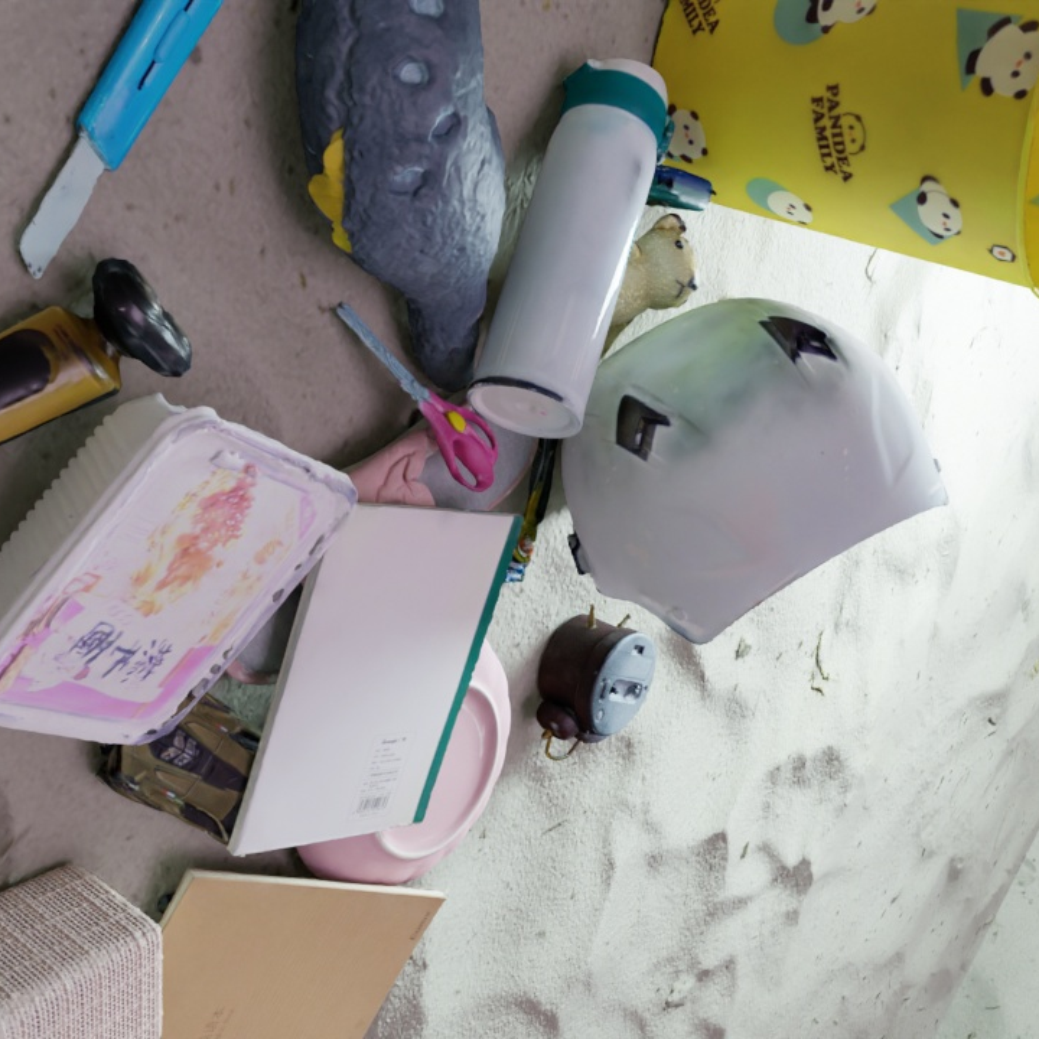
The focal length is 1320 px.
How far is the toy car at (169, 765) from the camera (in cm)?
72.8
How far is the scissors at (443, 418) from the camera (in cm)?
73.0
